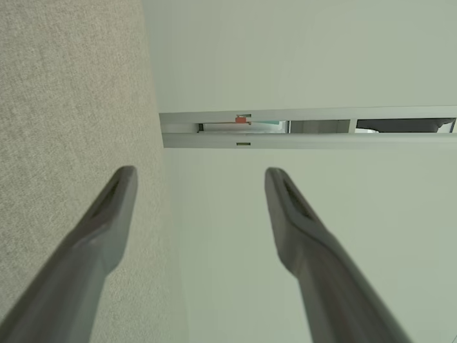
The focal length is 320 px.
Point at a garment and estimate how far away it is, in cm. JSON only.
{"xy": [387, 126], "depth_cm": 74.3}
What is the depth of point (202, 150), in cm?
81.9
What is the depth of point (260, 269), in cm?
101.2
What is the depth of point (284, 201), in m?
0.09
